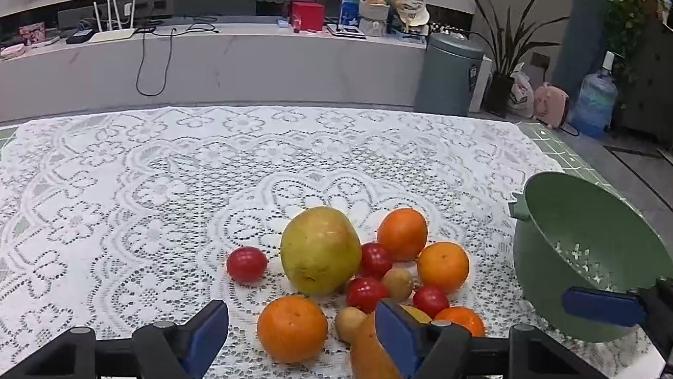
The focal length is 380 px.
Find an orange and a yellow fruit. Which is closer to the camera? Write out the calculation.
Orange: pixel (291, 328), depth ≈ 23.5 cm
Yellow fruit: pixel (319, 249), depth ≈ 26.8 cm
Depths: 23.5 < 26.8
Closer: orange
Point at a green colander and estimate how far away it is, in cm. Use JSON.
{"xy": [575, 236], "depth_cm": 36.1}
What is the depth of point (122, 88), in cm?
143.3
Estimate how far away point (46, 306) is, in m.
0.26
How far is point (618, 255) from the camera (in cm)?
32.0
